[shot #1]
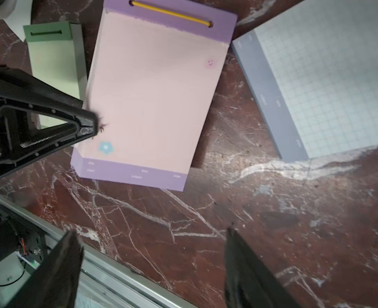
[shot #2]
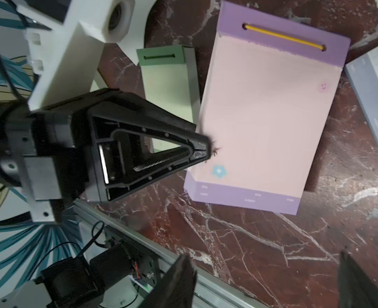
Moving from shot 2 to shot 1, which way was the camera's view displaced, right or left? Right.
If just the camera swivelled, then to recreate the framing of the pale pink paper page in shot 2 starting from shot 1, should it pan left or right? Left.
